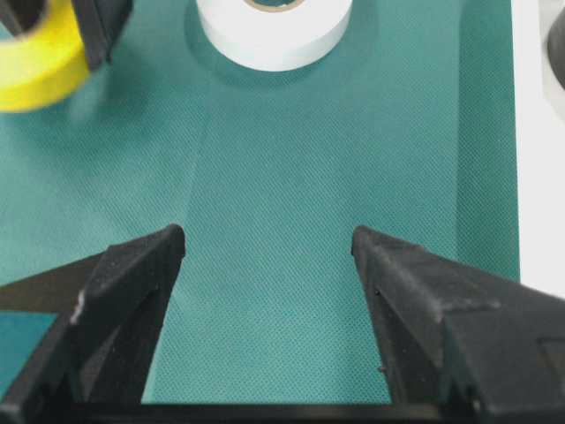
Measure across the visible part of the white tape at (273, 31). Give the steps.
Actual span ≈ 6.5 cm
Opposite edges: (207, 35), (342, 35)
Span in pixels = 342 − 207 = 135 px
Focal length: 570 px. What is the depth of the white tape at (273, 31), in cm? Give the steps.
Depth = focal length × actual span / span in pixels = 570 × 6.5 / 135 = 27.4 cm
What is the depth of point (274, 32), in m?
0.261
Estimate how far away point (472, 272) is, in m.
0.110
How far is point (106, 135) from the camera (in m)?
0.268
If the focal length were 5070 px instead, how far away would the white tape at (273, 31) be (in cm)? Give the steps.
Depth = focal length × actual span / span in pixels = 5070 × 6.5 / 135 = 244.1 cm
